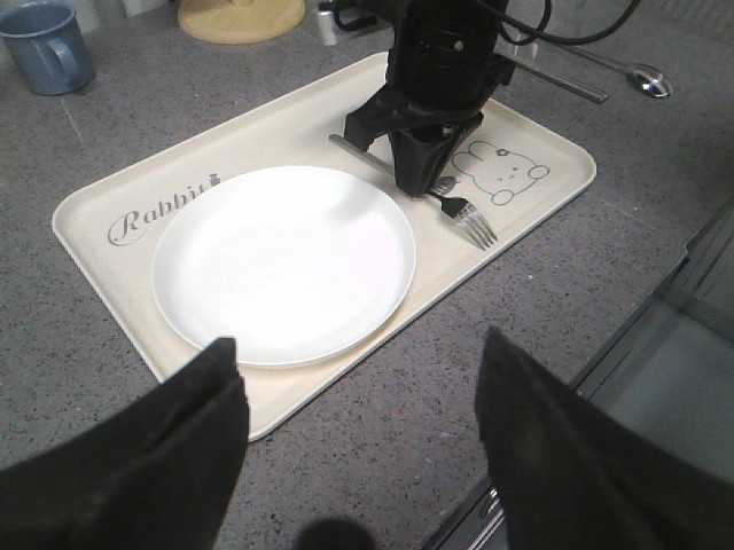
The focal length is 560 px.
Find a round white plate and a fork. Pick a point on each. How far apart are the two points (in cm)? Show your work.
Round white plate: pixel (289, 260), depth ~ 41.1 cm
Fork: pixel (467, 217), depth ~ 42.3 cm
Difference across the image ~ 13.6 cm
Depth difference = 42.3 - 41.1 = 1.2 cm
Total distance = sqrt(difference across the image**2 + depth difference**2) = sqrt(13.6**2 + 1.2**2) = 13.7 cm
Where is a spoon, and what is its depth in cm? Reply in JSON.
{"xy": [648, 79], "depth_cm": 55.7}
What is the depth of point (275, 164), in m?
0.488
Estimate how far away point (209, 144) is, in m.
0.505
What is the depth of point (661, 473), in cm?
7.0
